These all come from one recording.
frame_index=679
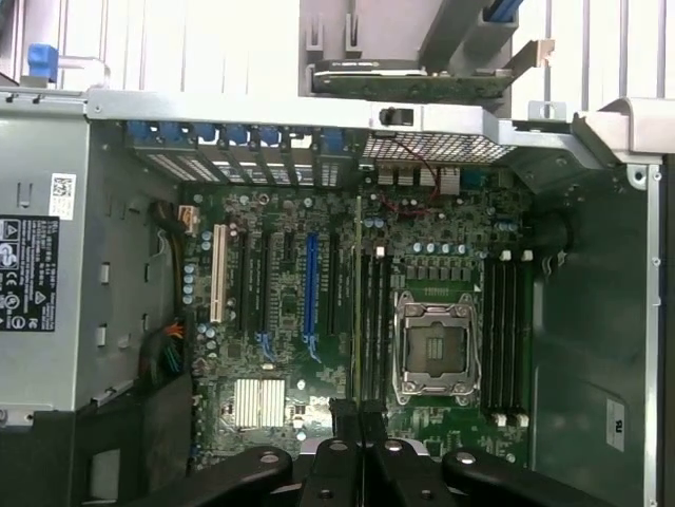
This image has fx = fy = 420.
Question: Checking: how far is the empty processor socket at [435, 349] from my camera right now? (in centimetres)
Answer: 37.9 centimetres

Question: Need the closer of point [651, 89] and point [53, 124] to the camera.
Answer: Point [53, 124]

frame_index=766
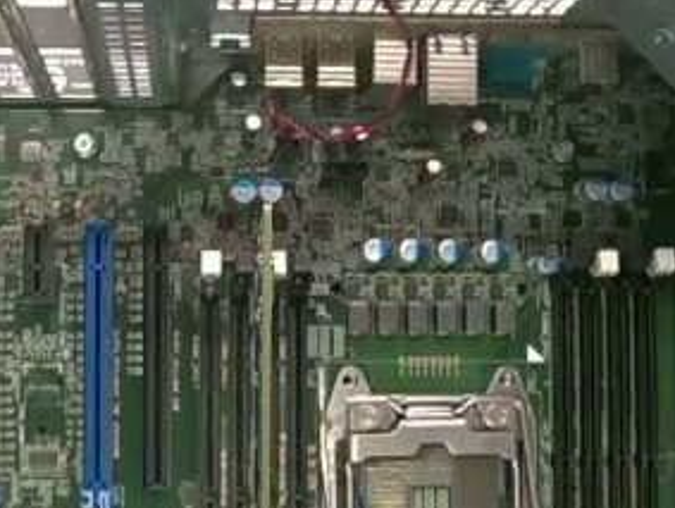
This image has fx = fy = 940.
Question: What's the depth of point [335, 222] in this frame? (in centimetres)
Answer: 33.8 centimetres

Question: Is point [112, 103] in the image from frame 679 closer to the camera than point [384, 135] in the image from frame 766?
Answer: Yes

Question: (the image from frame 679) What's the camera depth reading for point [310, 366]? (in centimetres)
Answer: 37.7 centimetres

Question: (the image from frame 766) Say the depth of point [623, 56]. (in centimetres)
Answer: 35.9 centimetres

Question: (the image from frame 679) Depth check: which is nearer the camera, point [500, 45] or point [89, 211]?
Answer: Point [89, 211]

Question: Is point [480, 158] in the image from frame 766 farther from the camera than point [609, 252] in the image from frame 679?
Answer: Yes

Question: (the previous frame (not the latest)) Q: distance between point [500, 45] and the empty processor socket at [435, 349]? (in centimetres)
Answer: 29.6 centimetres

